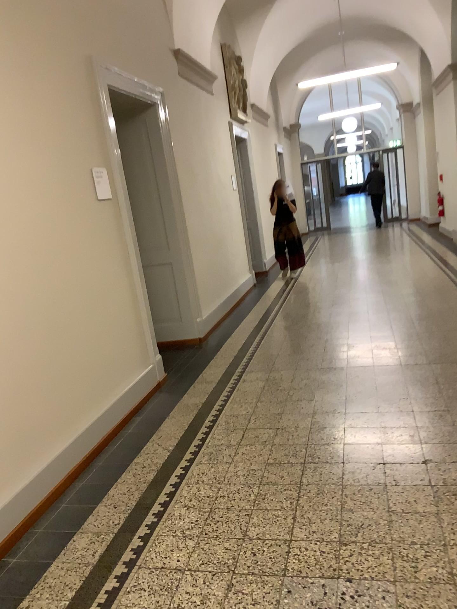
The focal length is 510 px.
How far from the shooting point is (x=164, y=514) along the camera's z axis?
94.5 inches

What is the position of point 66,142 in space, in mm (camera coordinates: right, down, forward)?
(-1023, -1006, 3186)

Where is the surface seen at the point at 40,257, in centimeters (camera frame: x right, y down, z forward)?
(-105, -25, 281)

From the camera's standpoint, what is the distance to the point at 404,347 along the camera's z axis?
4.17 meters

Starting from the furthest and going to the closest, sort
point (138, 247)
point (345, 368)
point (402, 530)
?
point (138, 247) → point (345, 368) → point (402, 530)

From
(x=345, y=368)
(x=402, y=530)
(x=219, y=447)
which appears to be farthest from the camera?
(x=345, y=368)

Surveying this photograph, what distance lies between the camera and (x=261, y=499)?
2.40m

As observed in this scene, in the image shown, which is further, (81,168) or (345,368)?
(345,368)

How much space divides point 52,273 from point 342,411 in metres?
1.96

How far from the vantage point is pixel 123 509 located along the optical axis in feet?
8.14

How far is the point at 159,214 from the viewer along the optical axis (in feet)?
16.2

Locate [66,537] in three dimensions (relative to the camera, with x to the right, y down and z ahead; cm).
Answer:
(-75, 108, 233)

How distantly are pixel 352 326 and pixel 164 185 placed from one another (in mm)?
2275

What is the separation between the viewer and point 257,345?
479 cm

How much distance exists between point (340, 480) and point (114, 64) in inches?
133

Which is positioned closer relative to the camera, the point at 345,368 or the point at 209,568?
the point at 209,568

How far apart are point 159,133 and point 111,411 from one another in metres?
2.78

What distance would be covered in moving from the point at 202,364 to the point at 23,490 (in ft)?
7.21

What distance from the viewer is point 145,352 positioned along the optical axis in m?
4.02

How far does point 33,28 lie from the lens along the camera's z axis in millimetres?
2951

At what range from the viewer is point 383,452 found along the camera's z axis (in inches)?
105

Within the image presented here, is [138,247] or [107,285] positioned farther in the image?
[138,247]

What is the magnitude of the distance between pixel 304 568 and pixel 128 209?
2856 mm
